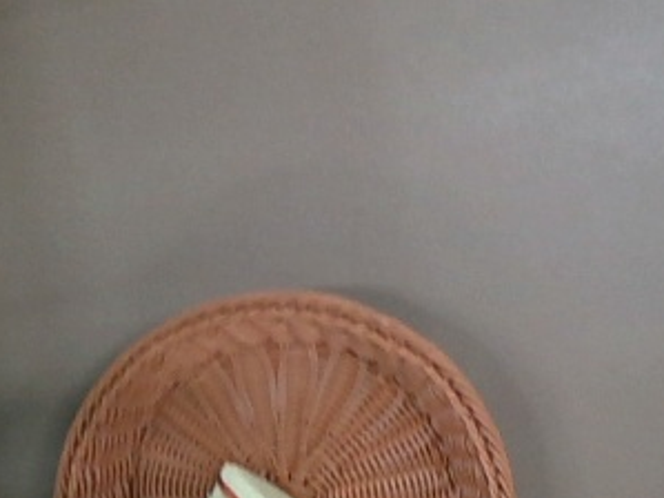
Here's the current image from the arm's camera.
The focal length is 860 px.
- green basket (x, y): No green basket visible
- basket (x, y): x=158, y=439
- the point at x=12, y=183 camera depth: 59.9 cm
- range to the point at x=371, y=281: 58.6 cm
